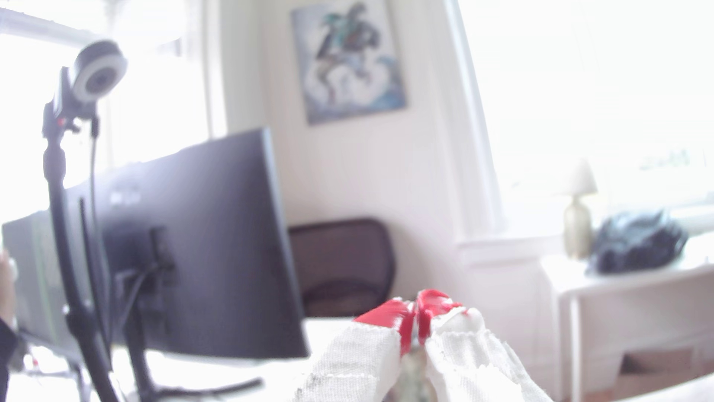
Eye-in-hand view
Work out how far the point at (671, 236) is from the camera's viewpoint.
Options: 253.4cm | 501.4cm | 128.1cm | 64.7cm

64.7cm

